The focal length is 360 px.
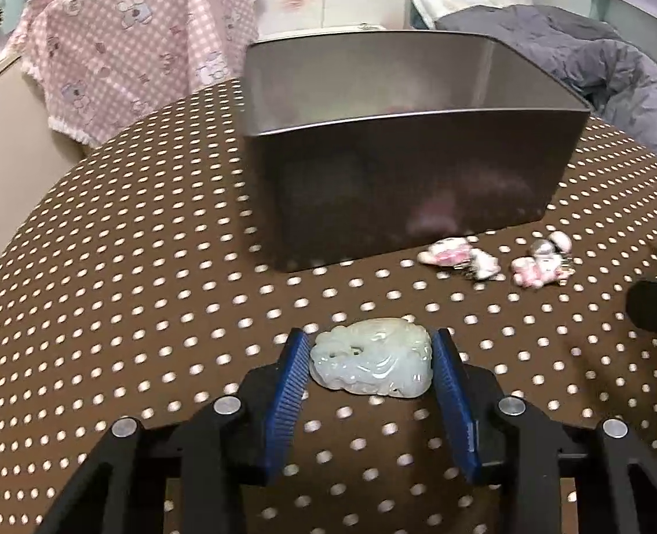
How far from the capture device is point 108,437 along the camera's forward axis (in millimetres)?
64

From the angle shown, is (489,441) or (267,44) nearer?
(489,441)

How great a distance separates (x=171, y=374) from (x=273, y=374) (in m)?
0.06

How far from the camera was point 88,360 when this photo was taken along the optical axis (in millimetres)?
127

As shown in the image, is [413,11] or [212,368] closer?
[212,368]

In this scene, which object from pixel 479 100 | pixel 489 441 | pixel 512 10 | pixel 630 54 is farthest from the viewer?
pixel 512 10

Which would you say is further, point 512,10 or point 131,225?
point 512,10

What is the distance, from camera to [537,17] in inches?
38.41

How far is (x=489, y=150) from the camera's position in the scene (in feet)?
0.39

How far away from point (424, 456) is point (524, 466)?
0.06m

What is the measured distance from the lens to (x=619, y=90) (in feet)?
2.17

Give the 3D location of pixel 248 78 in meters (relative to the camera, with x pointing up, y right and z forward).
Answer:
(0.076, -0.035, 0.129)

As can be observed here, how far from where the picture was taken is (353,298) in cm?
14.3

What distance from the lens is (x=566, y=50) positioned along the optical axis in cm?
79.3

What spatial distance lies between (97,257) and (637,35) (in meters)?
2.24

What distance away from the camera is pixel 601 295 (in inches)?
5.27

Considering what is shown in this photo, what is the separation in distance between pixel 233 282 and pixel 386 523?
4.37 inches

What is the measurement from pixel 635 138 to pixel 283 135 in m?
0.86

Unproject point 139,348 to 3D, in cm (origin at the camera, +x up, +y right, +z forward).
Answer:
(-3.4, -7.9, 13.1)

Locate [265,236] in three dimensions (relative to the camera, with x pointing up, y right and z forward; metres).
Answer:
(0.014, -0.029, 0.165)

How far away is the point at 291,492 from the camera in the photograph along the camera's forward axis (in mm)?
99

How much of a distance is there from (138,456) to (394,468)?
78 mm

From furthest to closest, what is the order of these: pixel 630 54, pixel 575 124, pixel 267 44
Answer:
pixel 630 54 → pixel 267 44 → pixel 575 124
